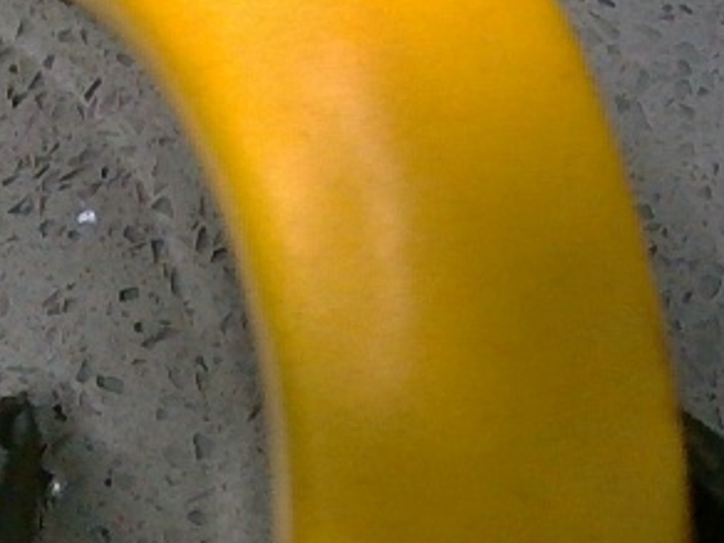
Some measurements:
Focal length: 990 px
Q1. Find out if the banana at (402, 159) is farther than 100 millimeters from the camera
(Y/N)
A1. N

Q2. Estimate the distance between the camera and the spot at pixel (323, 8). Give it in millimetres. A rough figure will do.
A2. 82 millimeters

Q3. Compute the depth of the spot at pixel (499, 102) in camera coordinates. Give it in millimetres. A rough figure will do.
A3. 82 millimeters

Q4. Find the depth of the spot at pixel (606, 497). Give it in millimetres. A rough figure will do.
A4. 81 millimeters

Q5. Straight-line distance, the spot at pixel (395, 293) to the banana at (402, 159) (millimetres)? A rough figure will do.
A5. 11 millimeters

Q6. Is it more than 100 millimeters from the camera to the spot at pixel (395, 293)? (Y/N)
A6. N

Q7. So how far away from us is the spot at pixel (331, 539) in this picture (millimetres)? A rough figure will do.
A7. 81 millimeters

